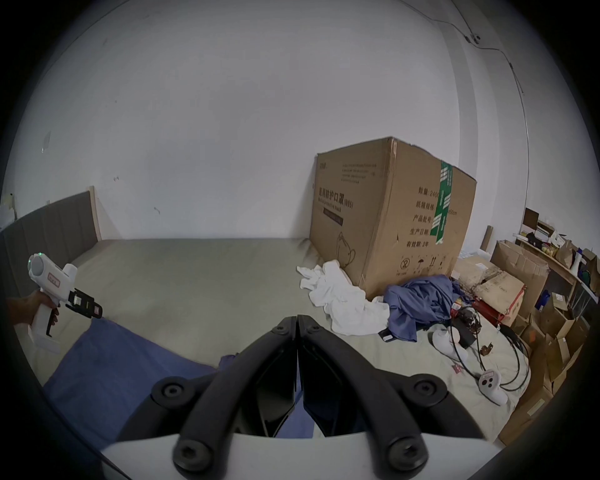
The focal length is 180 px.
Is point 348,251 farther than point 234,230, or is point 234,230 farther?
point 234,230

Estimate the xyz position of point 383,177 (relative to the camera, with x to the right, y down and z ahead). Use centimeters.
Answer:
(21.1, -16.1, 40.4)

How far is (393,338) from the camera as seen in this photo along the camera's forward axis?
376 millimetres

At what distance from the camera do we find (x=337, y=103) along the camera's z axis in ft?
2.654

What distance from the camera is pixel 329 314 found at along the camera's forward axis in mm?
469

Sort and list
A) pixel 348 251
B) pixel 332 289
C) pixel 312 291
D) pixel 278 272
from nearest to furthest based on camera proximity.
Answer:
pixel 332 289, pixel 312 291, pixel 348 251, pixel 278 272

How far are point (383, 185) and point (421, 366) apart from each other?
0.462 m

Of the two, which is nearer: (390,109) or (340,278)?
(340,278)

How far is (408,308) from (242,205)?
2.927ft

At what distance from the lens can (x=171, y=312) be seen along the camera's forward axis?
1.265ft

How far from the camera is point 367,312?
43.2 centimetres

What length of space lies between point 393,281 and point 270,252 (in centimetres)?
54.0

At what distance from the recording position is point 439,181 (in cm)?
42.2

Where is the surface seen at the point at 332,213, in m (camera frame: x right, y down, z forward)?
(0.135, -0.113, 0.729)

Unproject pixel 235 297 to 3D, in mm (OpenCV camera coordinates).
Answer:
(-195, 173, 498)

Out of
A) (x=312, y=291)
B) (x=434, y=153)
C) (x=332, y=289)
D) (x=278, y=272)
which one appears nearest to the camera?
(x=332, y=289)

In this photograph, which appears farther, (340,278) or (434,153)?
(434,153)

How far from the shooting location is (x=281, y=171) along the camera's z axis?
90.7 cm

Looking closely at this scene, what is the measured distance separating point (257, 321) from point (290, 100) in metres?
1.025

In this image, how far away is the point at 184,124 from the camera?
0.684m

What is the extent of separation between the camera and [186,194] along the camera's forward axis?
0.829 meters

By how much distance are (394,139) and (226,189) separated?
2.679ft

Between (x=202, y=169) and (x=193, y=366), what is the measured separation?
88.9 centimetres
